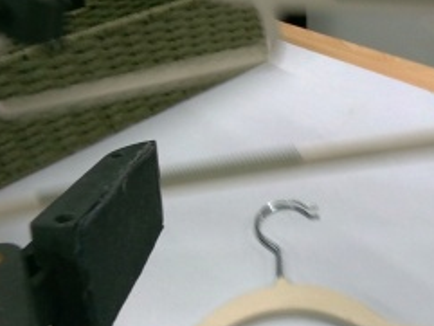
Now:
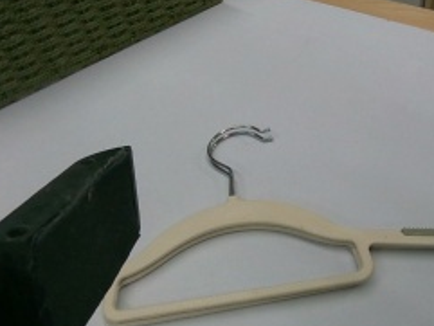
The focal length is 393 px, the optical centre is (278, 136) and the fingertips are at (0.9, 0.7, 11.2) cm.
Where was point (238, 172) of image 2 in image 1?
[285, 250]
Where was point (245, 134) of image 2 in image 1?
[292, 208]
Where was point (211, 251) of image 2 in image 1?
out of view
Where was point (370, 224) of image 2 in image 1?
[418, 321]
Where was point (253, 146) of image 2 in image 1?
[299, 222]
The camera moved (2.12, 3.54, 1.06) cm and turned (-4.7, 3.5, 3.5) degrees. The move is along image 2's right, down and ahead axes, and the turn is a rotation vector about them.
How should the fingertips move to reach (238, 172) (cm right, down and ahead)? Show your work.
Same point in image 1: (285, 250)
Lens distortion: small
With the camera's turn undone = (285, 250) rotated by (4.7, -3.5, -3.5) degrees = (267, 216)
Disparity in y = 216 - 172 = 44 px
Pixels from centre = 216 - 136 = 80 px
Depth = (focal length × move down - pixels from centre × move ahead) / disparity = (393 × 3.54 - 80 × 1.06) / 44 = (1391.22 - 84.8) / 44 = 1306.42 / 44 = 29.7 cm
Right of the camera = (x - centre x) × depth / focal length = (238 - 278) × 29.7 / 393 = -3.0 cm
Down from the camera = (y - centre y) × depth / focal length = (172 - 136) × 29.7 / 393 = 2.7 cm
Offset = (right, down, depth) - fingertips = (-3.0, 2.7, 29.7) - (0.9, 0.7, 11.2) = (-3.9, 2.0, 18.5) cm
Between the fingers? no
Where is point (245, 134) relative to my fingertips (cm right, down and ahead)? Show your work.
Same point in image 1: (292, 208)
Lens distortion: small
With the camera's turn undone = (292, 208) rotated by (4.7, -3.5, -3.5) degrees = (271, 175)
Disparity in y = 175 - 134 = 41 px
Pixels from centre = 175 - 136 = 39 px
Depth = (focal length × move down - pixels from centre × move ahead) / disparity = (393 × 3.54 - 39 × 1.06) / 41 = (1391.22 - 41.34) / 41 = 1349.88 / 41 = 32.9 cm
Right of the camera = (x - centre x) × depth / focal length = (245 - 278) × 32.9 / 393 = -2.8 cm
Down from the camera = (y - centre y) × depth / focal length = (134 - 136) × 32.9 / 393 = -0.2 cm
Offset = (right, down, depth) - fingertips = (-2.8, -0.2, 32.9) - (0.9, 0.7, 11.2) = (-3.7, -0.9, 21.7) cm
Between the fingers? no
